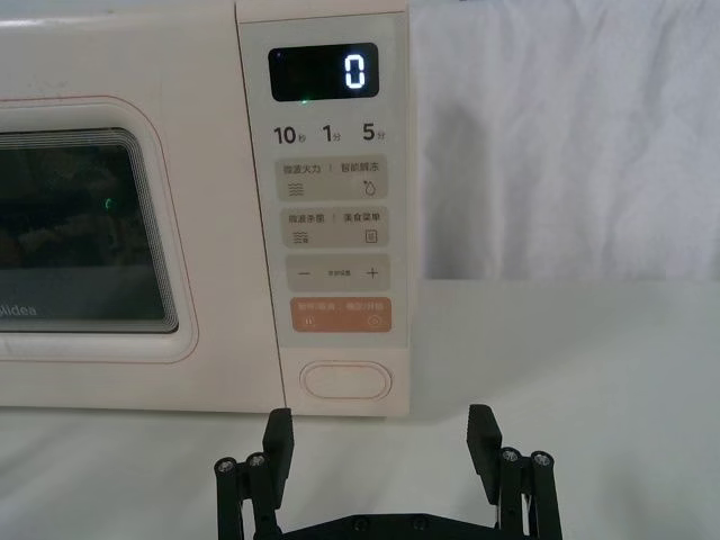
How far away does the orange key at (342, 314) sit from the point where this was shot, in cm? Roughly 26 centimeters from the viewpoint.
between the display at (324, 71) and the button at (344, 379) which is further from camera Probably the button.
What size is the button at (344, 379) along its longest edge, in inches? Estimated 2 inches.
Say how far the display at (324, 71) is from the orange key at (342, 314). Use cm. It's about 13 centimeters.
